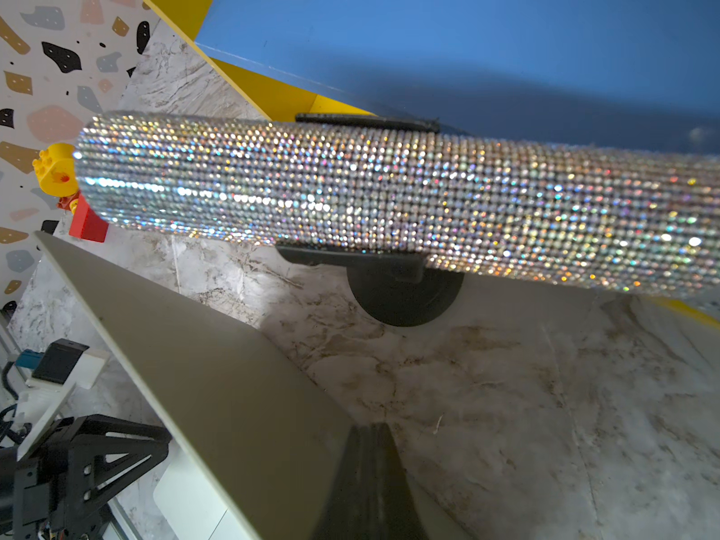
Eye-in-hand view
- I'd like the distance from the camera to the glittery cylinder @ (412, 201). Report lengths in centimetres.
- That's 8.1 cm.
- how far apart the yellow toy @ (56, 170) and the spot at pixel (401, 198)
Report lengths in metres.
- I get 0.537 m.
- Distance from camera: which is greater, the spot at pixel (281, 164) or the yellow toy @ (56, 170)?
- The yellow toy @ (56, 170) is deeper.
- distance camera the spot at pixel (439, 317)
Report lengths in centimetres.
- 27.2 cm.
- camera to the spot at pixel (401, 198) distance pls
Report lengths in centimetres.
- Roughly 8.1 cm.
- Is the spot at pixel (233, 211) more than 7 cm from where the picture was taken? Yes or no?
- Yes
